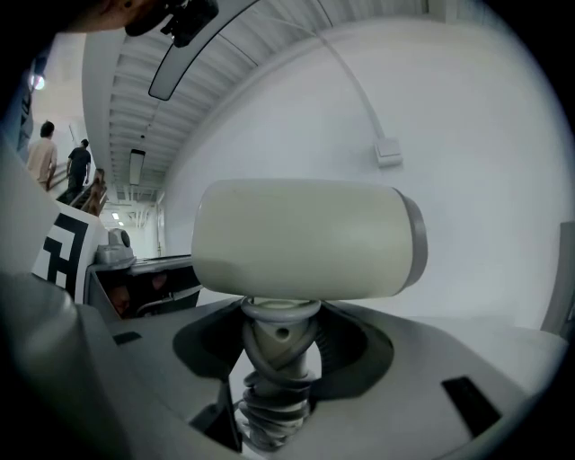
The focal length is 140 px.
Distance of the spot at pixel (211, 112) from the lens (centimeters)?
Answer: about 109.0 cm
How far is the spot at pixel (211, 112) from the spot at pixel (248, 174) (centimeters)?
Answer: about 118.8 cm
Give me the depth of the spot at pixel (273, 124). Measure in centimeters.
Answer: about 64.1 cm
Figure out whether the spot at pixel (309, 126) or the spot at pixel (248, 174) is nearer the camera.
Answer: the spot at pixel (309, 126)
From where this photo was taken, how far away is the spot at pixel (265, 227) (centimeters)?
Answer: about 5.6 cm
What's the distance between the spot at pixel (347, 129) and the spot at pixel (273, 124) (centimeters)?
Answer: about 41.5 cm
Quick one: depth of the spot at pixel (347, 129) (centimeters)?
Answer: about 44.7 cm
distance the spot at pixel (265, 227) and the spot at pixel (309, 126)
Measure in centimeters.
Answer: about 68.7 cm
